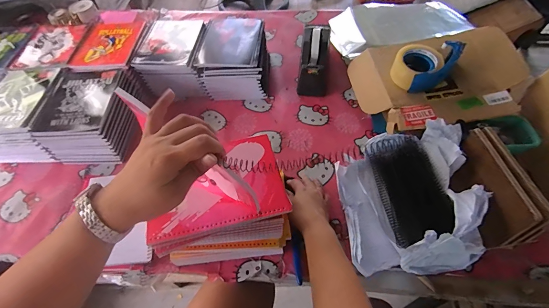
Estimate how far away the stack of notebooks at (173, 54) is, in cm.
85.6
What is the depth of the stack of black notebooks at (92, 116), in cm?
73.0
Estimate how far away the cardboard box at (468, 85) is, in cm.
72.2
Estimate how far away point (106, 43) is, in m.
0.820
